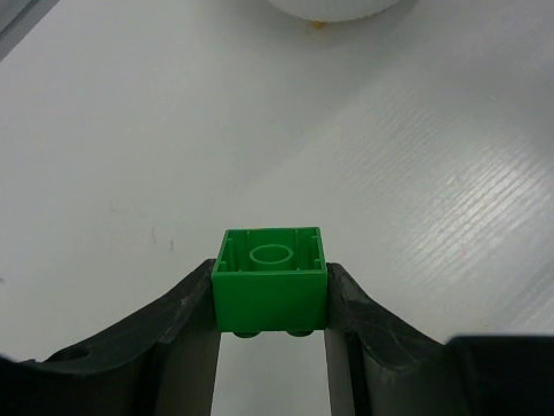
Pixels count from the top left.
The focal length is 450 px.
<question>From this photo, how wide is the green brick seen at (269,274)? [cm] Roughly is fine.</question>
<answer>about 3 cm</answer>
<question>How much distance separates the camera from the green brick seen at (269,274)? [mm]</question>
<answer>about 124 mm</answer>
